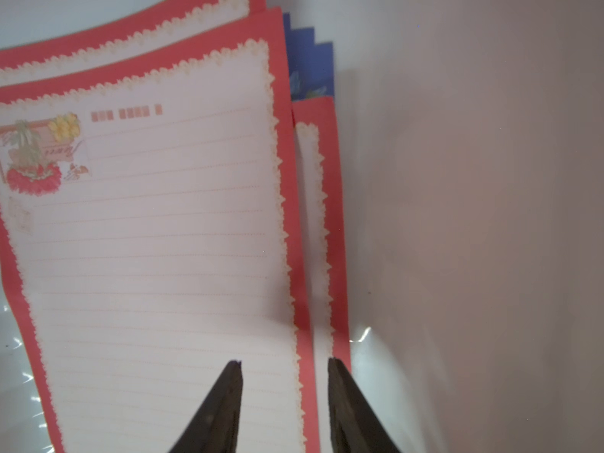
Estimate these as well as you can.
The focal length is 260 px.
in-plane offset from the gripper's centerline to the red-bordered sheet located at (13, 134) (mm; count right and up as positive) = -142, 70
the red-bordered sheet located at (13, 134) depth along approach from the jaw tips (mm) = 74
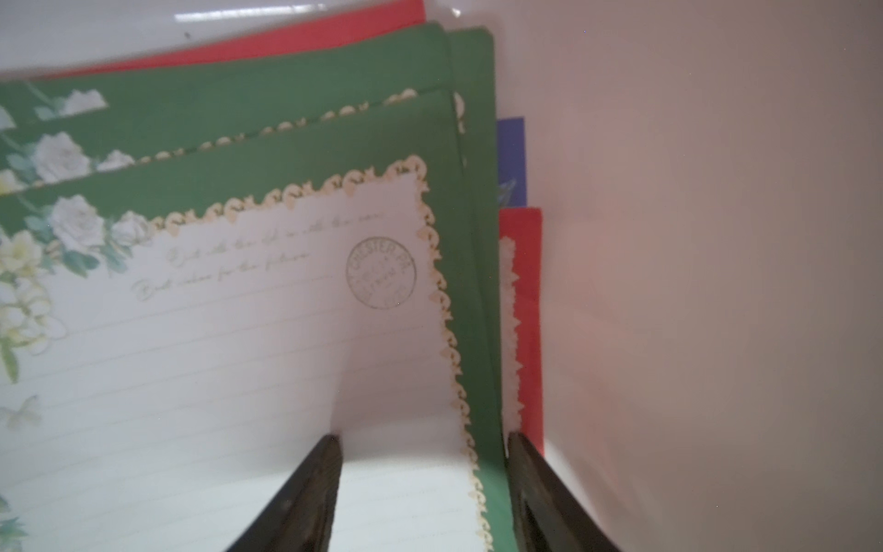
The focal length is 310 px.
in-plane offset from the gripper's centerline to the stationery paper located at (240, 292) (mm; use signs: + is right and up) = -52, 46
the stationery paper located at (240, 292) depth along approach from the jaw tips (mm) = 11
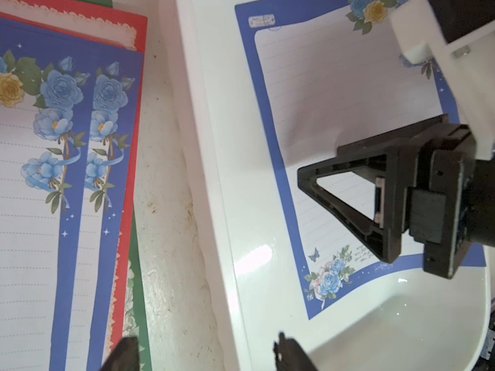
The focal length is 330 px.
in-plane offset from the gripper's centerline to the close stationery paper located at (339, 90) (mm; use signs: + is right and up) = 118, 16
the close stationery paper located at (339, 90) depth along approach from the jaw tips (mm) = 226
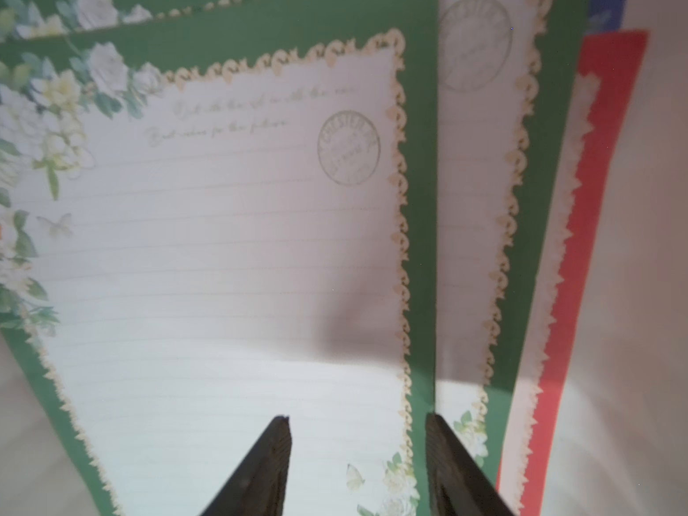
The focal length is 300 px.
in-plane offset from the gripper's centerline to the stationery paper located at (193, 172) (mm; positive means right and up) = -57, 69
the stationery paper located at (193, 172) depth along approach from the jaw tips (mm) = 39
